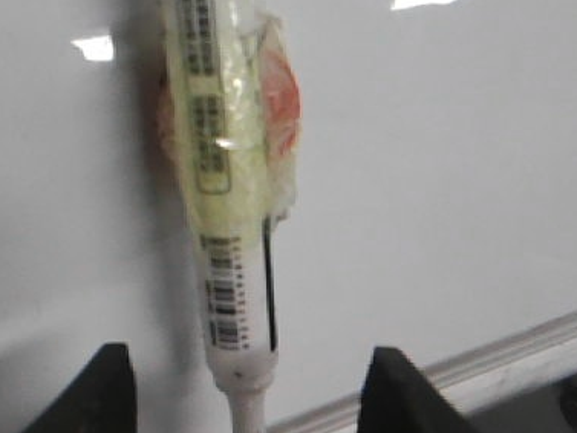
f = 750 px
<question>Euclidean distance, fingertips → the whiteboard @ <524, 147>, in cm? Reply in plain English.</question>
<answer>The distance separating the whiteboard @ <524, 147> from the fingertips is 11.8 centimetres.</answer>
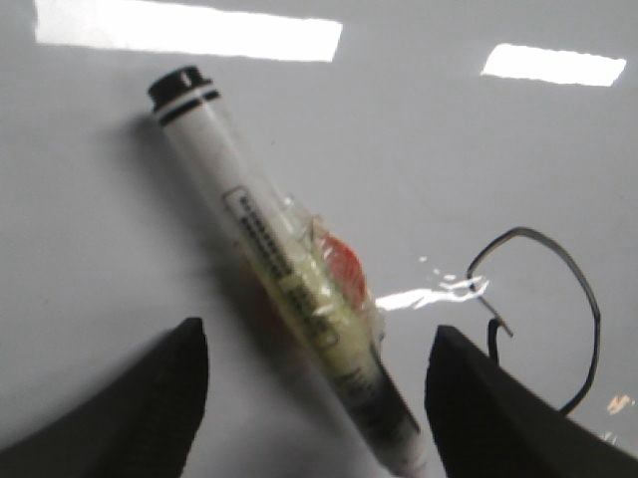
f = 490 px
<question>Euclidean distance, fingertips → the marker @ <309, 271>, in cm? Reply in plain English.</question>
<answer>The distance separating the marker @ <309, 271> from the fingertips is 2.1 centimetres.</answer>
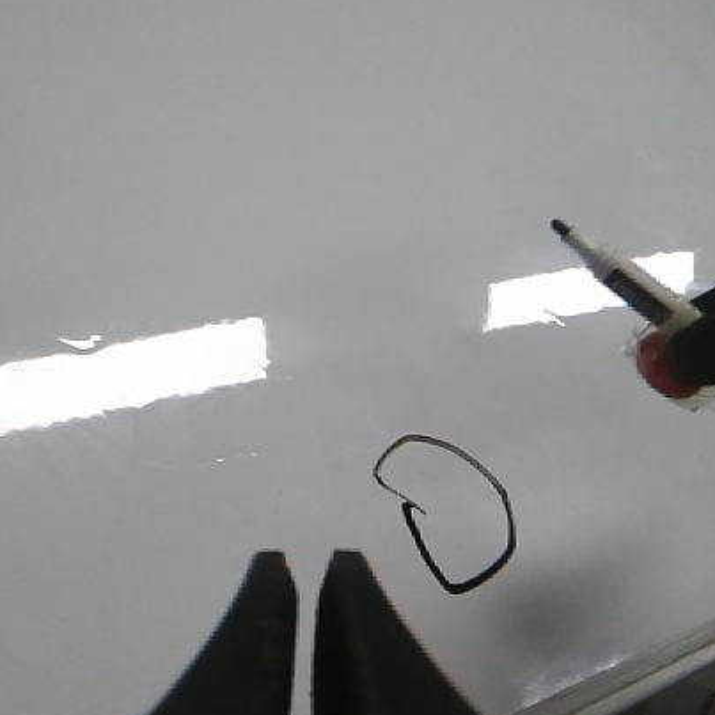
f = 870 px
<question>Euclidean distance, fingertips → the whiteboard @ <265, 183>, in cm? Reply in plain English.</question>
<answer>The distance separating the whiteboard @ <265, 183> from the fingertips is 38.7 centimetres.</answer>
